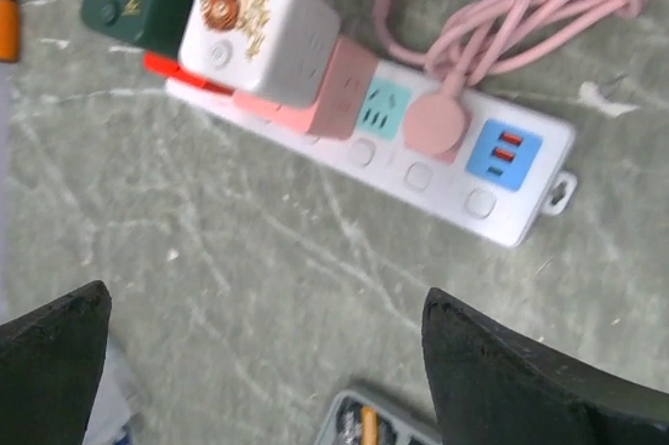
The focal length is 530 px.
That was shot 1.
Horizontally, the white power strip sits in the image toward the right.
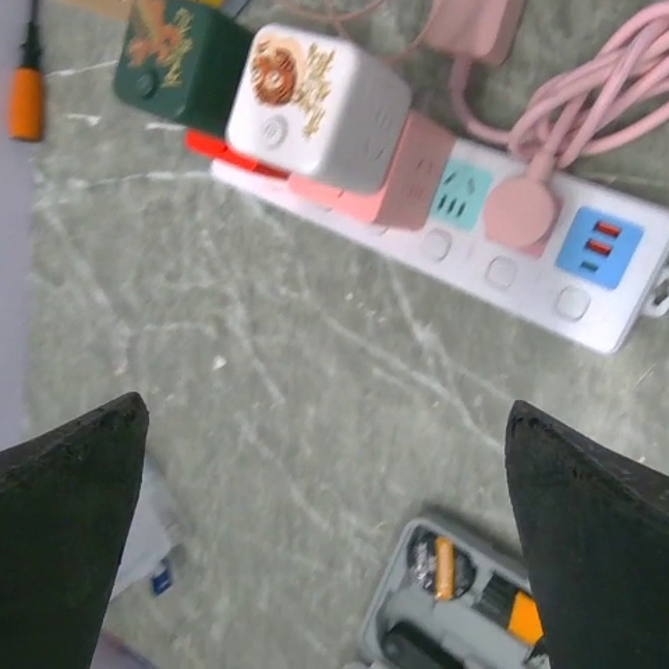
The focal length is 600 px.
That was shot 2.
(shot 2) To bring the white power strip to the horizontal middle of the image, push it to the left.
